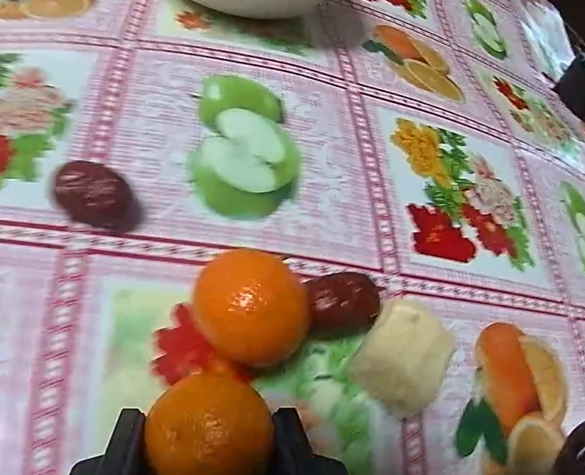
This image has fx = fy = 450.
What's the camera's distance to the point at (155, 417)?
103 mm
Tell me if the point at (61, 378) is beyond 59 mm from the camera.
yes
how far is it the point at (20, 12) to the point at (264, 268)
222 mm
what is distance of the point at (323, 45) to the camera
271 mm
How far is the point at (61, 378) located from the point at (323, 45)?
241 mm
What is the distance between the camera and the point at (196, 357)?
140 mm
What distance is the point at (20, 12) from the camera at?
210 mm
